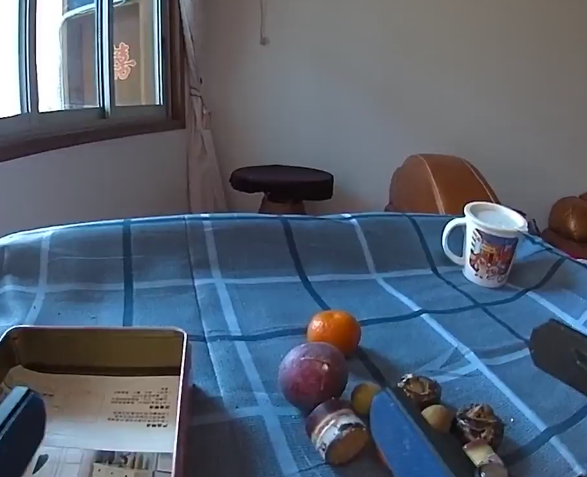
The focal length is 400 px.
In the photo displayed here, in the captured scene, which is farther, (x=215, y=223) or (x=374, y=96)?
(x=374, y=96)

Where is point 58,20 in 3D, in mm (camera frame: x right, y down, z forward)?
(-949, -1004, 1308)

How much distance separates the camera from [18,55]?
44.23 inches

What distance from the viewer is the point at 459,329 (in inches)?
15.65

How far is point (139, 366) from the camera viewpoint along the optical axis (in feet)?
0.932

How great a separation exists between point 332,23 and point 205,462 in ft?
8.686

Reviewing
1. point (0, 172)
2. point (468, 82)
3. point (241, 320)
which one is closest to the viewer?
point (241, 320)

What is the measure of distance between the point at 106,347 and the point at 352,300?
274mm

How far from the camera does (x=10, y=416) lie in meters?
0.072

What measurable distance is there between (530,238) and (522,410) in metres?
0.393

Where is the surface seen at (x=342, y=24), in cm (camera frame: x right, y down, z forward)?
(38.9, -140.1, 231.4)

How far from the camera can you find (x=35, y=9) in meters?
1.111

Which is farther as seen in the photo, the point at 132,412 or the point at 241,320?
the point at 241,320

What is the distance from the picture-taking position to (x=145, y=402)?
0.836 feet

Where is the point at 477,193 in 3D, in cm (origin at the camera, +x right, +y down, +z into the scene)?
(72.6, -18.5, 141.0)

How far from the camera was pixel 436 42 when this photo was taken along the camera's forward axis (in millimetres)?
2237

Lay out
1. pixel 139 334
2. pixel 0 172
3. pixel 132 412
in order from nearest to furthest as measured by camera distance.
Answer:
pixel 132 412
pixel 139 334
pixel 0 172

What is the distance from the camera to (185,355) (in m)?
0.247

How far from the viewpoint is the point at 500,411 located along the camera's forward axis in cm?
27.6

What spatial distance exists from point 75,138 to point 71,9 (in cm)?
65.9

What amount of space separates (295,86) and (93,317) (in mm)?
2407

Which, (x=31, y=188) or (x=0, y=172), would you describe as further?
(x=31, y=188)

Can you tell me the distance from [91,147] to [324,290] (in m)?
1.477
